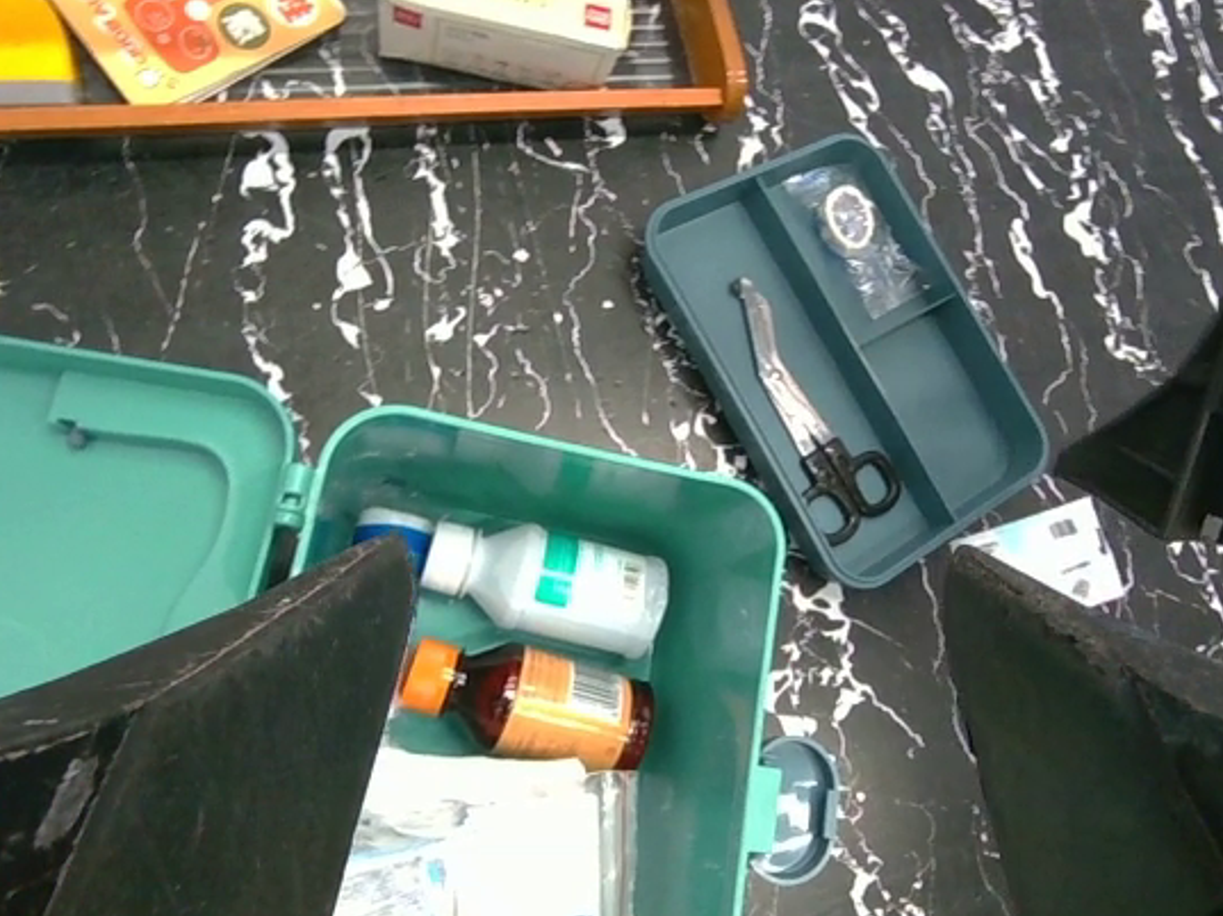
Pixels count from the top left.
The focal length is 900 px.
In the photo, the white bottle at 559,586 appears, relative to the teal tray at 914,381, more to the left.
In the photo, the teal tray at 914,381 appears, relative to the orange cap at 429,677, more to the right.
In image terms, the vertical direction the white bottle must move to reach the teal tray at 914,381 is up.
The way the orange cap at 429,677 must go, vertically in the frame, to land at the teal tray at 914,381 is up.
